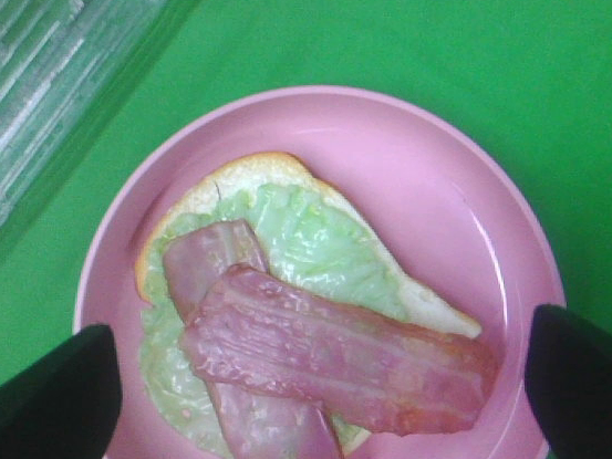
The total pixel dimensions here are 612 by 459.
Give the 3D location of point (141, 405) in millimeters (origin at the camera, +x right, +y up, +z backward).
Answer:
(-72, -77, -248)

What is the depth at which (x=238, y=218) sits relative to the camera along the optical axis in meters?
0.24

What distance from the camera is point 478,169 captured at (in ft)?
0.78

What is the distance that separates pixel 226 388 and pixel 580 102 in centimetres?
20.8

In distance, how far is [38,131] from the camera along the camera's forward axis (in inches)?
11.12

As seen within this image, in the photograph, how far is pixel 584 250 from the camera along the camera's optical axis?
25.5 centimetres

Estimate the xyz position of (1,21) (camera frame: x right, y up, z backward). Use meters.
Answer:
(-0.160, 0.110, -0.293)

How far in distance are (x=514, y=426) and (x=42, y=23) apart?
0.30 metres

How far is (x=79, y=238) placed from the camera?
278mm

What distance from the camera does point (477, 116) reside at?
0.870 feet

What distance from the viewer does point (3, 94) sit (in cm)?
28.8

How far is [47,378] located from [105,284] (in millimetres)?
160

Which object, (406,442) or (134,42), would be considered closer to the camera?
(406,442)

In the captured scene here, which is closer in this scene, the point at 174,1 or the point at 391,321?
the point at 391,321

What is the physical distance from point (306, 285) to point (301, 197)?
39 millimetres

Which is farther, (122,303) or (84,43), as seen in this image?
(84,43)

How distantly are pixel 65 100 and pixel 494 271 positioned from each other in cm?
22.6

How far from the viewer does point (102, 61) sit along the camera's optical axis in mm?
284

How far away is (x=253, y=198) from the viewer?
9.76 inches

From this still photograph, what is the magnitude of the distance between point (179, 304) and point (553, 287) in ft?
0.51

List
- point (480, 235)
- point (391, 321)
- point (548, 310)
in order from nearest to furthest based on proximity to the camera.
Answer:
point (548, 310)
point (391, 321)
point (480, 235)

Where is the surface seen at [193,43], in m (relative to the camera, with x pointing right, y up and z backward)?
(-0.058, 0.095, -0.282)

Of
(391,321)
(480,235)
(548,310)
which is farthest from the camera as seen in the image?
(480,235)
